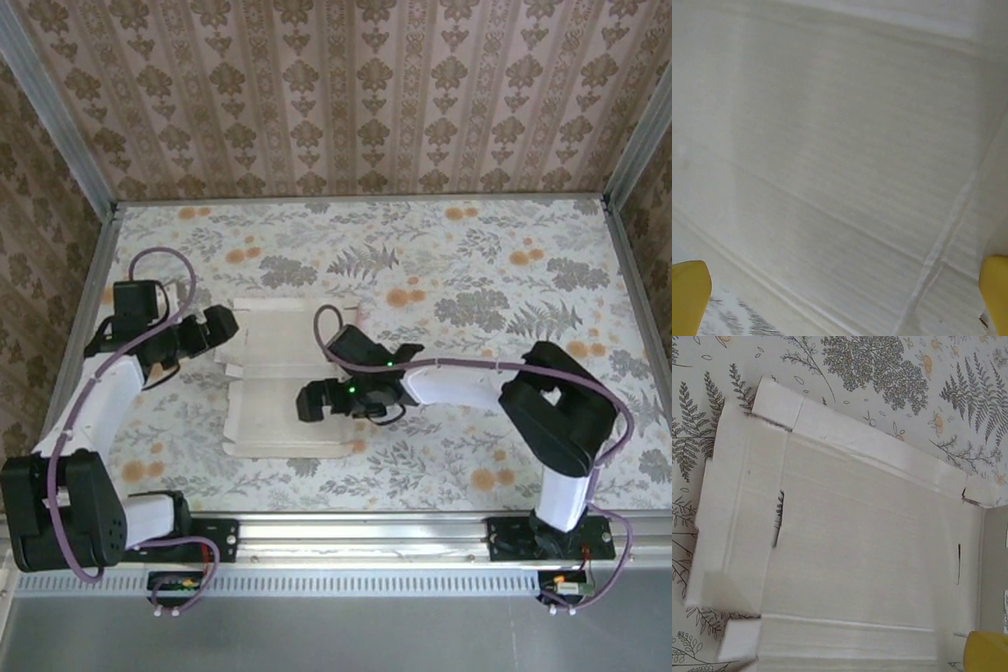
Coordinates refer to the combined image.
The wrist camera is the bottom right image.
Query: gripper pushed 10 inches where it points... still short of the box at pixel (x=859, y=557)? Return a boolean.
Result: false
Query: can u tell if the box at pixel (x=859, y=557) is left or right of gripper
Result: Right, that's it.
